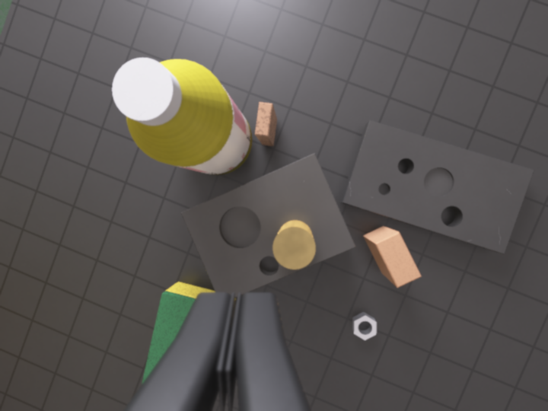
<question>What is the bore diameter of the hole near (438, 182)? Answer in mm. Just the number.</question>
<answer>25</answer>
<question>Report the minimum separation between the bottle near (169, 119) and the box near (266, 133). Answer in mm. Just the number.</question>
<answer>10</answer>
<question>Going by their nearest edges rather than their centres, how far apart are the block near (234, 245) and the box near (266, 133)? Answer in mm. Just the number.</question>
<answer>25</answer>
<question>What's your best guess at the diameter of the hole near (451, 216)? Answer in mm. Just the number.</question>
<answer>18</answer>
